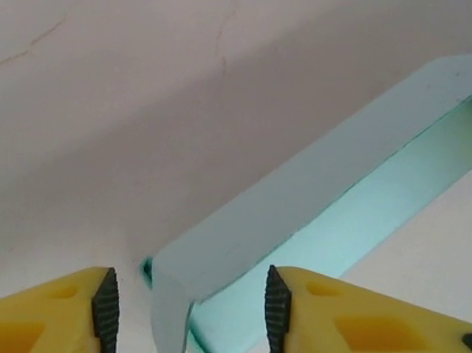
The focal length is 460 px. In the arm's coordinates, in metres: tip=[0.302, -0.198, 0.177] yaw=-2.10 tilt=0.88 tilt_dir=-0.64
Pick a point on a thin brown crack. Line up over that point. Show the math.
Thin brown crack: pixel (230, 15)
Going straight down, the gripper lands at: (153, 312)
Gap right in the image ≈ 0.048 m
Gap up in the image ≈ 0.186 m
Image right, in the arm's axes = (cos(yaw), sin(yaw)) = (cos(-2.10), sin(-2.10)) = (-0.505, -0.863)
Image up, in the arm's axes = (-sin(yaw), cos(yaw)) = (0.863, -0.505)
Move = gap right * image right + gap up * image up = 0.048 * (-0.505, -0.863) + 0.186 * (0.863, -0.505) = (0.136, -0.135) m
New position = tip + move = (0.302, -0.198) + (0.136, -0.135) = (0.438, -0.333) m
Distance to move = sqrt(0.136^2 + (-0.135)^2) = 0.192 m
Already lined up (within 0.02 m)? 0.192 >= 0.02, so no
